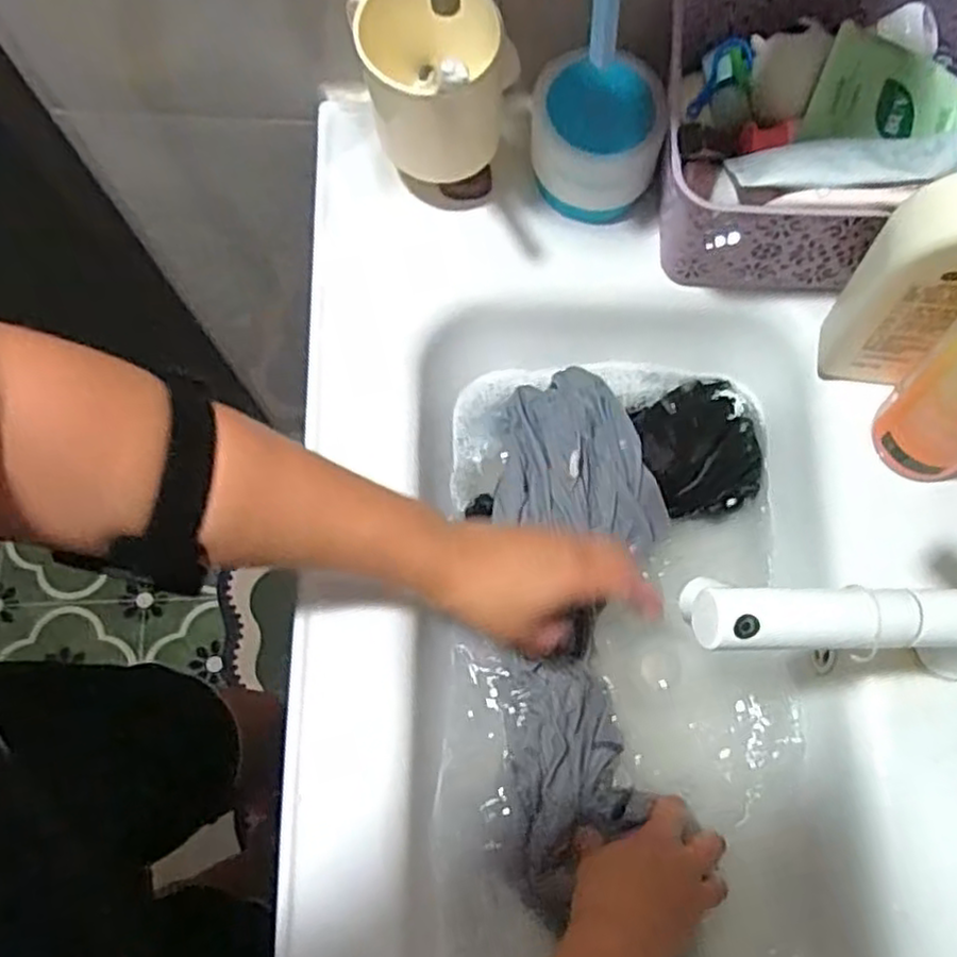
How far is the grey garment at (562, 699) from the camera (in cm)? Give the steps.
Edge pixels: (552, 375), (562, 927)
Actual size ≈ 39.6 cm
Size in the image = √((562 − 552)² + (927 − 375)²) = 552 px
Focal length ≈ 740 px
Distance = focal length × actual size ÷ size in the image = 740 × 39.6 ÷ 552 = 53.1 cm
